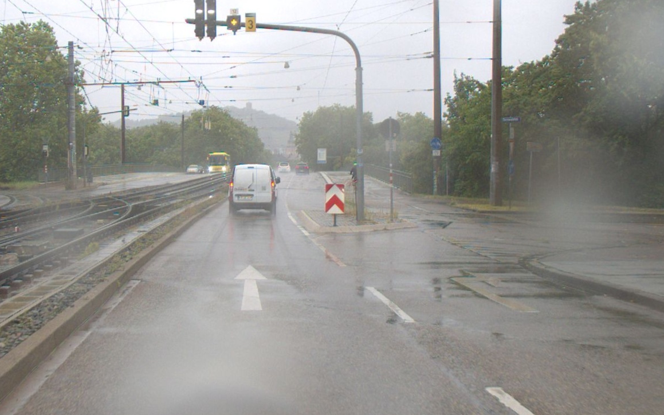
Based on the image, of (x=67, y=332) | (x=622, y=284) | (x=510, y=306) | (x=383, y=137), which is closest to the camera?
(x=67, y=332)

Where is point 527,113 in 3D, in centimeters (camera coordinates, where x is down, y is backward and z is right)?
(-444, -4624, 959)

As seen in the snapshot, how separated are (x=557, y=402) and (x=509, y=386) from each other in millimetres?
623

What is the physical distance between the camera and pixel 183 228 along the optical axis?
75.0 ft

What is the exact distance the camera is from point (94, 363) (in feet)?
24.2

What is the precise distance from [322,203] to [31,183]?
194ft

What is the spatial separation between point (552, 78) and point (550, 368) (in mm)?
42953

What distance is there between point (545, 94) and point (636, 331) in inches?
1622

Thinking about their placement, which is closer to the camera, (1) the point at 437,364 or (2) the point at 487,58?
(1) the point at 437,364

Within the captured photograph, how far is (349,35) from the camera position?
966 inches

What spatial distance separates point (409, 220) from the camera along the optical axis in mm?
27469

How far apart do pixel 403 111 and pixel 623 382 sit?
18016mm

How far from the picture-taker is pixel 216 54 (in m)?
26.2

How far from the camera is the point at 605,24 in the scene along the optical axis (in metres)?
45.8

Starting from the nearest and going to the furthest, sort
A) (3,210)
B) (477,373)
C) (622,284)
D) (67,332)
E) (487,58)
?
(477,373) < (67,332) < (622,284) < (3,210) < (487,58)

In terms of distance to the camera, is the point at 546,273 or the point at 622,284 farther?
the point at 546,273

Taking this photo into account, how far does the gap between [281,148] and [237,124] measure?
132cm

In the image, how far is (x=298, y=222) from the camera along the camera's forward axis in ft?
81.7

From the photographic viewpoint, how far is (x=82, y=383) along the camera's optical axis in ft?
22.0

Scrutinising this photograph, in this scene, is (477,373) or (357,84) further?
(357,84)

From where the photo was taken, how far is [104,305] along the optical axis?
10327 millimetres

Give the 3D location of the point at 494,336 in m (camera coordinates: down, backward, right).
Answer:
(1.15, -8.88, 1.52)

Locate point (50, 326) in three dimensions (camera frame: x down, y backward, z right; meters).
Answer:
(1.04, -8.36, -2.59)
